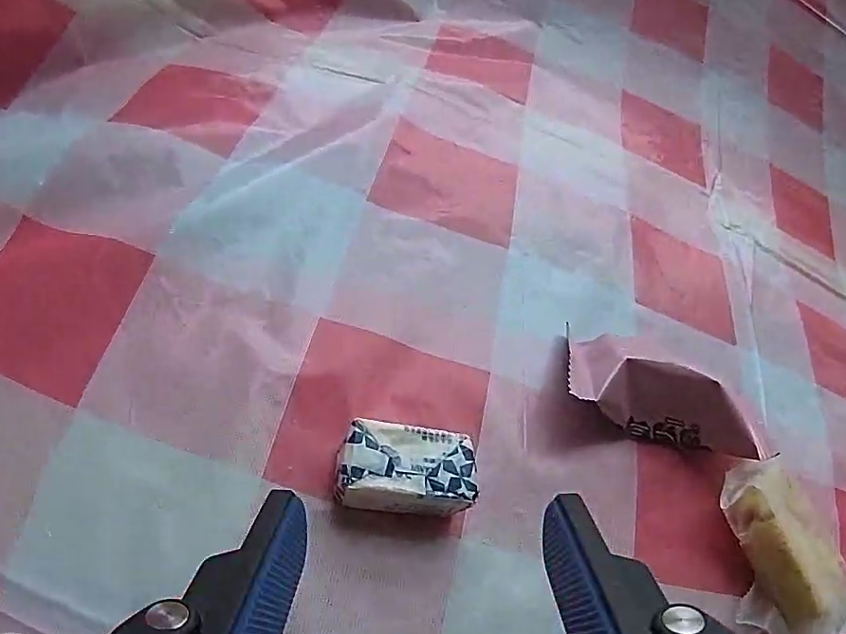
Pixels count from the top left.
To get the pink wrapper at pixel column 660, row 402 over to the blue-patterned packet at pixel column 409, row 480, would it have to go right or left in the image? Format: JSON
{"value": "left"}
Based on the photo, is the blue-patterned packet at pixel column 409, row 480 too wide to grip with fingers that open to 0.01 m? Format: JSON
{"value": true}
